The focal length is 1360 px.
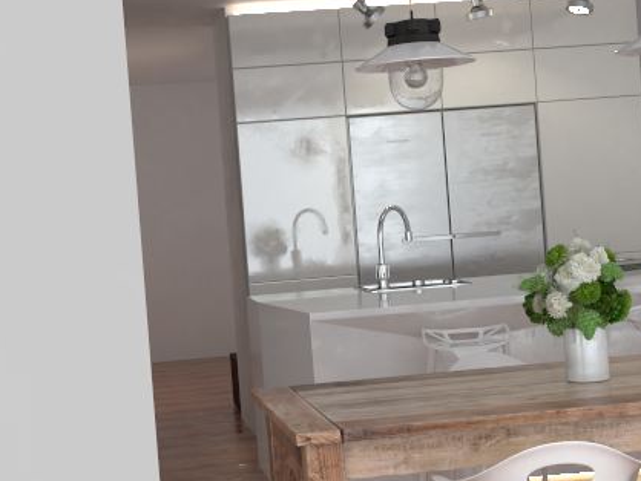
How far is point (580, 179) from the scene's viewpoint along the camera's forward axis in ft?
26.4

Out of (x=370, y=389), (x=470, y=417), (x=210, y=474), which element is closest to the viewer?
(x=470, y=417)

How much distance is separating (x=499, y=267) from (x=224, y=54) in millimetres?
2034

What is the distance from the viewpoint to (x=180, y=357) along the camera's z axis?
40.3 feet

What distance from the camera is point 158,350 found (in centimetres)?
1224

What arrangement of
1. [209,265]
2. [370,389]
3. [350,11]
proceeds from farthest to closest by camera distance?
[209,265] > [350,11] > [370,389]

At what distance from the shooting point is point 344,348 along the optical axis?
19.4ft

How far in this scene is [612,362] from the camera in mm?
4661

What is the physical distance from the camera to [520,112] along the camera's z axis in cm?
800

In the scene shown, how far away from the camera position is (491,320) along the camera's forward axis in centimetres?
604

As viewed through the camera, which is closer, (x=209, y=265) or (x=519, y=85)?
(x=519, y=85)

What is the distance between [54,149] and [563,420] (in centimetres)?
237

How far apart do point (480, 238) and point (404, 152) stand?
0.67m

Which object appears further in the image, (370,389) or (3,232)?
(370,389)

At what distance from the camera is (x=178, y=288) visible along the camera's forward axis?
1226cm

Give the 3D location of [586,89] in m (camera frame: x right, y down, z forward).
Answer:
(1.55, -0.88, 8.06)

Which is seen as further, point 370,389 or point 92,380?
point 370,389

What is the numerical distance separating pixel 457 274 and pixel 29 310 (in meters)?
6.36

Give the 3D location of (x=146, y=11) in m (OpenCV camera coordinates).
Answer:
(-1.00, -1.31, 7.73)

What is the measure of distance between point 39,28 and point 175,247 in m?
10.6

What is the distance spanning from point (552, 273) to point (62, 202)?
2673 mm

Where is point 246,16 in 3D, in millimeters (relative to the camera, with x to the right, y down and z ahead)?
(-424, -1275, 7708)

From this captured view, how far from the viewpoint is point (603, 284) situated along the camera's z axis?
4.26 m
